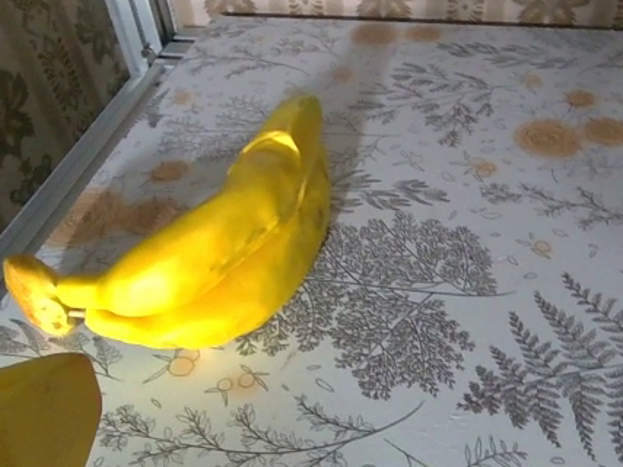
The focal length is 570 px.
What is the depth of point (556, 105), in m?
0.390
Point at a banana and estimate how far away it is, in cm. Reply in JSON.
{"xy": [191, 242], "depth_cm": 21.9}
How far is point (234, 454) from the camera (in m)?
0.218
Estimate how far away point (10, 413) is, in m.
0.074
